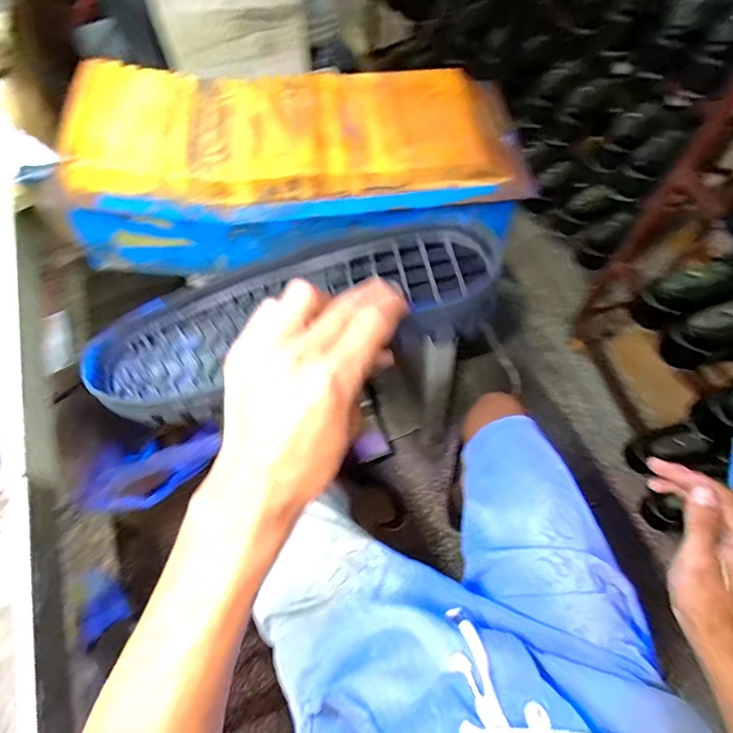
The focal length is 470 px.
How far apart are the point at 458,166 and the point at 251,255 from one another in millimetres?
204

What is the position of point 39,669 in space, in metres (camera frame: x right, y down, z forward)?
(-0.225, 0.209, 0.326)

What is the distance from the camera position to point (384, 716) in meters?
0.405

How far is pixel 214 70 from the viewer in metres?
0.622

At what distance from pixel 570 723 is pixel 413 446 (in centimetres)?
75.9

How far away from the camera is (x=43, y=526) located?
15.09 inches

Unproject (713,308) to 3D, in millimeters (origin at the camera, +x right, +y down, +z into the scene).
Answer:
(545, -91, 743)

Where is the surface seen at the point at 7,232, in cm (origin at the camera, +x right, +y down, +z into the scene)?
(-39.3, -14.7, 51.8)

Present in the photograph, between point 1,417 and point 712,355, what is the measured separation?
957mm

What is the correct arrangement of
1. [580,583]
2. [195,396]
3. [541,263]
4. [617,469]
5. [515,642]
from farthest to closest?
[541,263] → [617,469] → [580,583] → [515,642] → [195,396]

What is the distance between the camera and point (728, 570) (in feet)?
1.263

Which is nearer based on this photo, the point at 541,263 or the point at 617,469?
the point at 617,469

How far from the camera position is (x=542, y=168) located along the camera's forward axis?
1.198 m

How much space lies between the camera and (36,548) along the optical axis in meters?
0.367

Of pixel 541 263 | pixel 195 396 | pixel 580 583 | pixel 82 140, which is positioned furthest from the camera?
pixel 541 263

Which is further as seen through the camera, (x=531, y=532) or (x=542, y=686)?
(x=531, y=532)

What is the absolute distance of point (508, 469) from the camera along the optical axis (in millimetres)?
567

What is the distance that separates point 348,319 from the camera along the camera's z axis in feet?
0.854

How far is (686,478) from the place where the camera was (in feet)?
1.366

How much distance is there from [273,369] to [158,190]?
23.3cm

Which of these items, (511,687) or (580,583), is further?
(580,583)

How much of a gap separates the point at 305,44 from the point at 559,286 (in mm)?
904

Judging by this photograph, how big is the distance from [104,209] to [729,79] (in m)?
0.973
